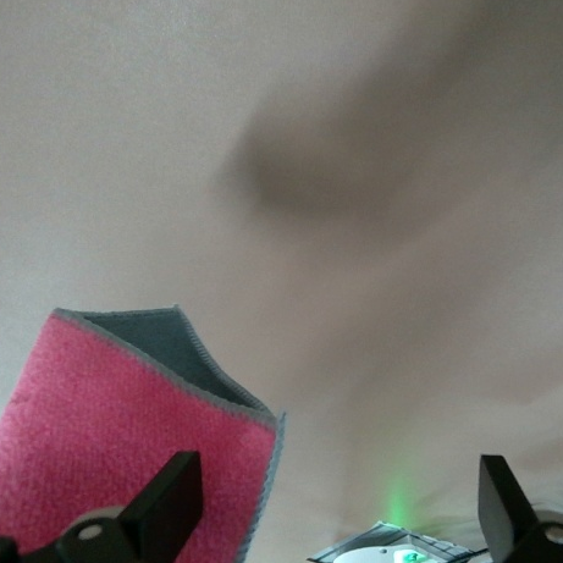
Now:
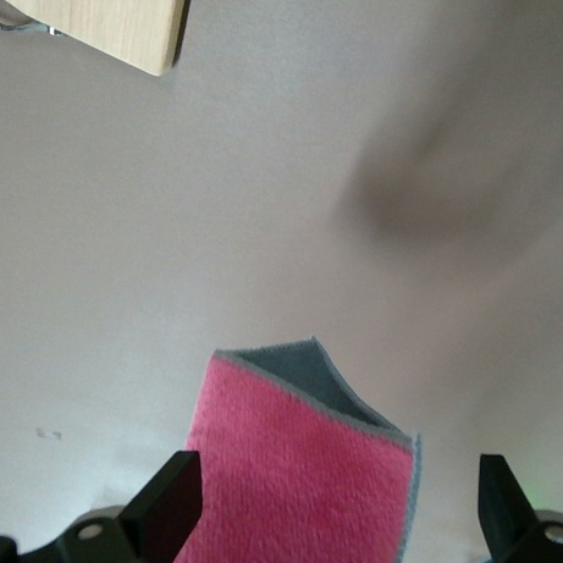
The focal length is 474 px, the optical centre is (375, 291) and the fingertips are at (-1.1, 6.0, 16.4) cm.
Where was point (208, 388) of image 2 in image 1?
[41, 351]
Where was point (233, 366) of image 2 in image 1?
[78, 329]
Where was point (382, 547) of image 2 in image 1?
[232, 527]
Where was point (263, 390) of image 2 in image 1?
[112, 357]
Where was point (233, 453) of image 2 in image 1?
[67, 425]
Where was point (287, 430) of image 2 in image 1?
[137, 402]
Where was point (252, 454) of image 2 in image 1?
[90, 427]
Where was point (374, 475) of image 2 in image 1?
[231, 453]
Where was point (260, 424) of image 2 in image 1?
[105, 394]
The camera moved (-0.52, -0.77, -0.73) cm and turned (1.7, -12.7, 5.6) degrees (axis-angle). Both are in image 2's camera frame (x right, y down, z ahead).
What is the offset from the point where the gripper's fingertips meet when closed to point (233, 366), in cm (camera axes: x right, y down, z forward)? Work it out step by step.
In image 1: (78, 329)
Lens distortion: small, but there's too little parallax to triangulate reliably
Depth ≈ 20.0 cm
Right of the camera = (x - centre x) · depth / focal length = (233 - 375) · 20.0 / 474 = -6.0 cm
Down from the camera = (y - centre y) · depth / focal length = (366 - 291) · 20.0 / 474 = 3.2 cm
Offset = (right, down, depth) - fingertips = (-6.0, 3.2, 20.0) - (-1.1, 6.0, 16.4) = (-4.9, -2.8, 3.6) cm
Between the fingers? no
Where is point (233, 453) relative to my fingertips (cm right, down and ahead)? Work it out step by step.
In image 1: (67, 425)
Lens distortion: small, but there's too little parallax to triangulate reliably
Depth ≈ 18.0 cm
Right of the camera = (x - centre x) · depth / focal length = (233 - 375) · 18.0 / 474 = -5.4 cm
Down from the camera = (y - centre y) · depth / focal length = (453 - 291) · 18.0 / 474 = 6.2 cm
Offset = (right, down, depth) - fingertips = (-5.4, 6.2, 18.0) - (-1.1, 6.0, 16.4) = (-4.3, 0.2, 1.6) cm
Between the fingers? no
